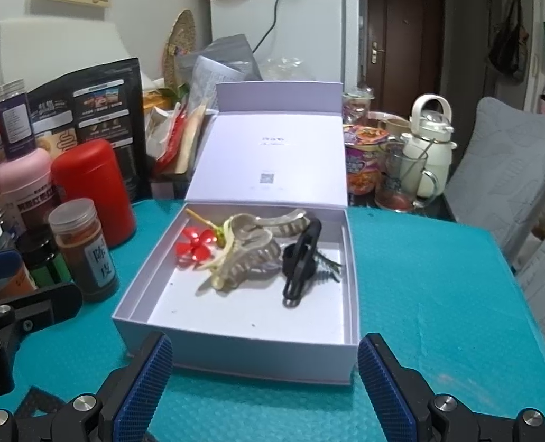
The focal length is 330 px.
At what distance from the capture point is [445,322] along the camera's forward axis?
31.5 centimetres

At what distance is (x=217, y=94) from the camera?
55.1 cm

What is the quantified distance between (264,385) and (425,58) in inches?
156.04

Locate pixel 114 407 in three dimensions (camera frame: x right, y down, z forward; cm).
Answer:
(-4.2, 4.9, 6.9)

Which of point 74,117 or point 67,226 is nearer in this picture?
point 67,226

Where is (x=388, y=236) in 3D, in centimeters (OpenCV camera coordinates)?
(16.7, 2.1, 44.8)

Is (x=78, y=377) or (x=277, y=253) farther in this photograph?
(x=277, y=253)

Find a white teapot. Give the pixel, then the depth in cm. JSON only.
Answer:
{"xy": [428, 148], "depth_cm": 49.4}

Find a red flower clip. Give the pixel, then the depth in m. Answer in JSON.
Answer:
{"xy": [196, 244], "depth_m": 0.404}

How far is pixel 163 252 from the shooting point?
369mm

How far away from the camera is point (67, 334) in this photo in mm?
304

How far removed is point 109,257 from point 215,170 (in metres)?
0.200

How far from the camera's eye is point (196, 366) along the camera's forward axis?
274mm

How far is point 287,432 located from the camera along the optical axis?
0.223m

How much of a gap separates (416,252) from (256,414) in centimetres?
30.4

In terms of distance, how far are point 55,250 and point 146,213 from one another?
7.18 inches

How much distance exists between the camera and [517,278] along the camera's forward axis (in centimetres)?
44.3

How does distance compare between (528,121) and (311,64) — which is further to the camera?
(311,64)

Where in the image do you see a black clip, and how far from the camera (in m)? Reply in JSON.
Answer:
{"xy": [302, 267], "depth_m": 0.357}

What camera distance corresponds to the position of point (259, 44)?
991 millimetres

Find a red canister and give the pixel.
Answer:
[93, 190]

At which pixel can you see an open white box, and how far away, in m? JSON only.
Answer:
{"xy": [241, 359], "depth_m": 0.258}

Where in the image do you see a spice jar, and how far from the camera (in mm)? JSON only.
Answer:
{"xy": [85, 256], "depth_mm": 318}
